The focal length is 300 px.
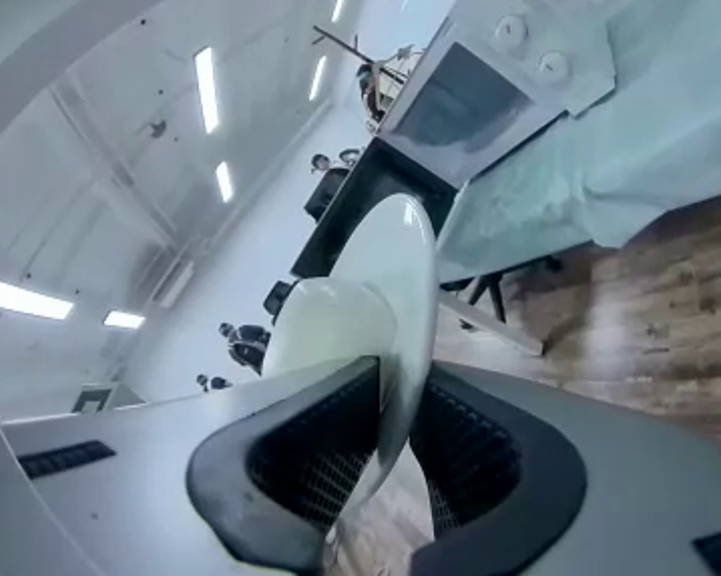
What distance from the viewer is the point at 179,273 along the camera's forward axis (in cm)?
521.9

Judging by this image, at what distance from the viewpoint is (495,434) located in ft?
0.235

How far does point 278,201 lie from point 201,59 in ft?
11.247

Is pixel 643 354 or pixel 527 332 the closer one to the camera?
pixel 643 354

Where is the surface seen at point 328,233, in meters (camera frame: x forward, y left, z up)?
(0.593, 0.065, 0.105)

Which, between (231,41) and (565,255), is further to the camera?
(231,41)

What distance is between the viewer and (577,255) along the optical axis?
1093 millimetres

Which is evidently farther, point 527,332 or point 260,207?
point 260,207

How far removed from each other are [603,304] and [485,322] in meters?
0.437

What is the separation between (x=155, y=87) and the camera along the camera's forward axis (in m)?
2.631

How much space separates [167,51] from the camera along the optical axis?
2378 mm

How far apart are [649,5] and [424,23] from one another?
5.056 meters

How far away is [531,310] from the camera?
1.247 m

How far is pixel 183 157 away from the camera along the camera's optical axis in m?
3.898

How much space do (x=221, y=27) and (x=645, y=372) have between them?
462.1 centimetres

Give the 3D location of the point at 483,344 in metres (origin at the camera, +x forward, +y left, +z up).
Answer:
(1.482, -0.605, -0.302)

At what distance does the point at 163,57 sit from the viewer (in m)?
2.401

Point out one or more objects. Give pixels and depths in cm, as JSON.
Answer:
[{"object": "microwave", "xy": [495, 85], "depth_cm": 36.6}]
